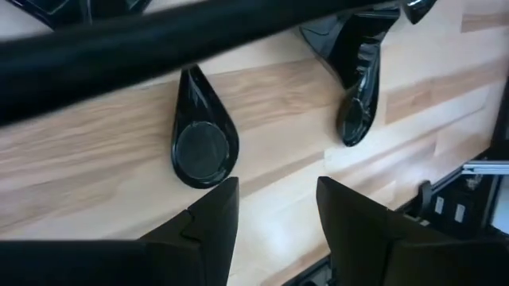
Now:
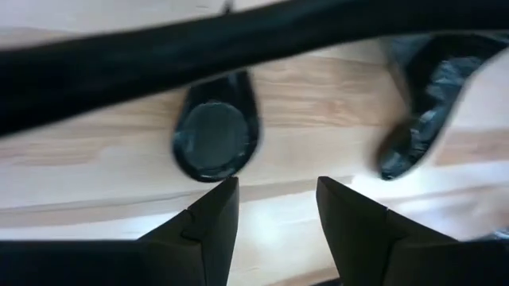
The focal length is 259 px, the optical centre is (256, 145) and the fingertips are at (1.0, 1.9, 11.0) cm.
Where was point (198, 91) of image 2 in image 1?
[181, 118]
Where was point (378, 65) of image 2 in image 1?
[310, 59]
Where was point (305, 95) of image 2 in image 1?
[261, 98]
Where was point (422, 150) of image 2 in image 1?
[369, 113]
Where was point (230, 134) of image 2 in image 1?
[214, 143]
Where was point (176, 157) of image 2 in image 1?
[178, 175]
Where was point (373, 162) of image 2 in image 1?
[335, 135]
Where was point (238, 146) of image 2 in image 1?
[223, 151]
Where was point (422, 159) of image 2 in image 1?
[374, 121]
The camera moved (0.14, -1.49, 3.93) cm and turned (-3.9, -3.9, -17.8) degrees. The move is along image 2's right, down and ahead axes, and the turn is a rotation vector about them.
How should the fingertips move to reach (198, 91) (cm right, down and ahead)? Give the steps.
Same point in image 1: (181, 118)
Lens distortion: small, but the parallax is too slight for a reliable depth
Depth by eye ~ 13.6 cm
Right of the camera = (x - centre x) * depth / focal length = (198 - 256) * 13.6 / 259 = -3.0 cm
Down from the camera = (y - centre y) * depth / focal length = (91 - 145) * 13.6 / 259 = -2.8 cm
Offset = (right, down, depth) - fingertips = (-3.0, -2.8, 13.6) - (1.0, 1.9, 11.0) = (-4.0, -4.7, 2.6) cm
If I closed now, would that point be between the fingertips? no
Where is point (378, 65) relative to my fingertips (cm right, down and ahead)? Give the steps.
Same point in image 1: (310, 59)
Lens distortion: small
Without the rotation = (310, 59) rotated by (3.9, 3.9, 17.8) degrees = (358, 62)
Disparity in x = 358 - 378 = -20 px
Pixels from centre = 358 - 256 = 102 px
Depth = (focal length * move right - pixels from centre * move ahead) / disparity = (259 * 0.14 - 102 * 3.93) / (-20) = (36.26 - 400.86) / (-20) = -364.6 / (-20) = 18.2 cm
Right of the camera = (x - centre x) * depth / focal length = (378 - 256) * 18.2 / 259 = 8.6 cm
Down from the camera = (y - centre y) * depth / focal length = (65 - 145) * 18.2 / 259 = -5.6 cm
Offset = (right, down, depth) - fingertips = (8.6, -5.6, 18.2) - (1.0, 1.9, 11.0) = (7.6, -7.5, 7.2) cm
If I closed now, would that point be between the fingertips? no
